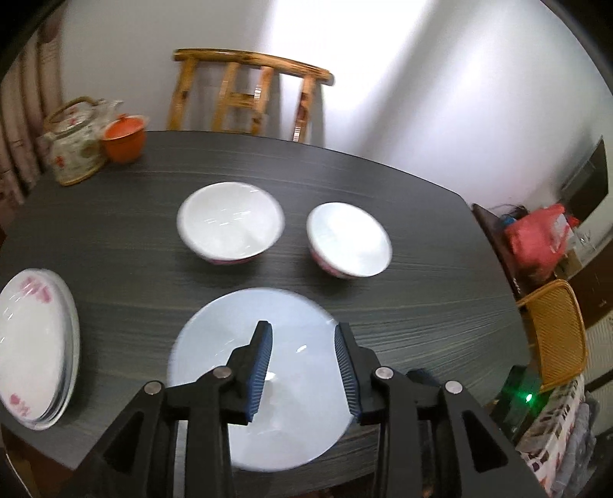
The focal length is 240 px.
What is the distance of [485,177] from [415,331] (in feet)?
2.983

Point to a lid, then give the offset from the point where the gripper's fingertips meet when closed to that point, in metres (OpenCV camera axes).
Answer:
(124, 128), offset (-0.285, -0.253, 0.116)

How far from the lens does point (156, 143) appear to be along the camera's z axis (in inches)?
13.84

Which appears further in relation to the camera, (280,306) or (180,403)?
(280,306)

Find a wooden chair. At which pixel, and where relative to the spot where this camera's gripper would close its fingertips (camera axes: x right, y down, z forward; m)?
(245,92), offset (-0.147, -0.483, 0.349)

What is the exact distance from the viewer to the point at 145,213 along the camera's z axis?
27.3 centimetres

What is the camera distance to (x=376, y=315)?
0.306 m

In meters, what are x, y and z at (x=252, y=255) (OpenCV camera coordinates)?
(-0.054, -0.010, 0.253)

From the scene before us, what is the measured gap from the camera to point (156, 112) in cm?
47.9

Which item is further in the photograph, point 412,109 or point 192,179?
point 412,109

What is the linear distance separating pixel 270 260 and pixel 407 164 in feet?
2.311

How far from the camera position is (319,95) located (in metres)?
0.526

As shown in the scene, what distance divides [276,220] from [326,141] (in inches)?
20.74

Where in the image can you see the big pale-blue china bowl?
(218, 332)

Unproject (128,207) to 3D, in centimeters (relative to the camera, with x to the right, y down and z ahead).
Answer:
(-25.4, -8.3, 26.7)

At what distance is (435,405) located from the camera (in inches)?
2.42

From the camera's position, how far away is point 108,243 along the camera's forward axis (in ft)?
0.762

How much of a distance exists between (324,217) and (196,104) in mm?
550

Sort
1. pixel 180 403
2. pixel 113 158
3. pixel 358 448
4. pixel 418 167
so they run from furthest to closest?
pixel 418 167, pixel 113 158, pixel 358 448, pixel 180 403

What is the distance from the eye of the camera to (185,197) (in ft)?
1.012

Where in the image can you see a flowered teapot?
(75, 144)
